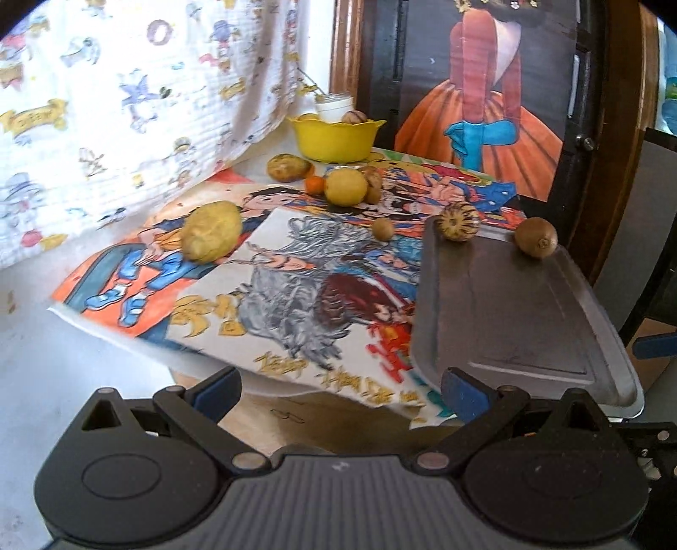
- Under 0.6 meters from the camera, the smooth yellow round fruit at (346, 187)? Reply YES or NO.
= YES
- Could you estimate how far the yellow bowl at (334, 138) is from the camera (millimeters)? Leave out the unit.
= 582
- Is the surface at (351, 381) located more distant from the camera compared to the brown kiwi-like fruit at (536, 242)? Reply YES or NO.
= NO
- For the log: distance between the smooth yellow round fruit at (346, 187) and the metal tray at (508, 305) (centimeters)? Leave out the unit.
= 25.6
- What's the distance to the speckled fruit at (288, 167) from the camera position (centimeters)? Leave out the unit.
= 49.1
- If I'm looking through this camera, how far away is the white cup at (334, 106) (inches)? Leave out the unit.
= 22.3
